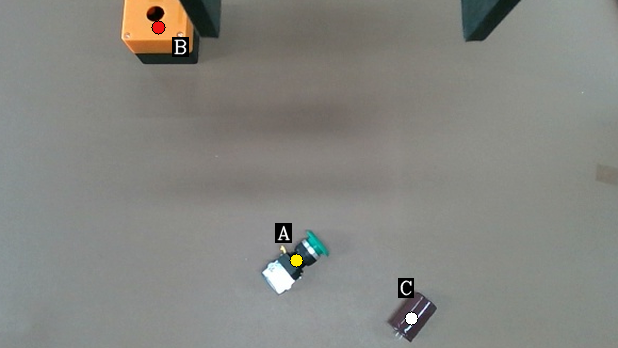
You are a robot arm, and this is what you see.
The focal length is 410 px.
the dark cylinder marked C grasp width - 1.2 inches
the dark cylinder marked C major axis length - 2.1 inches
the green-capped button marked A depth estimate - 19.1 inches
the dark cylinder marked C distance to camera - 18.7 inches
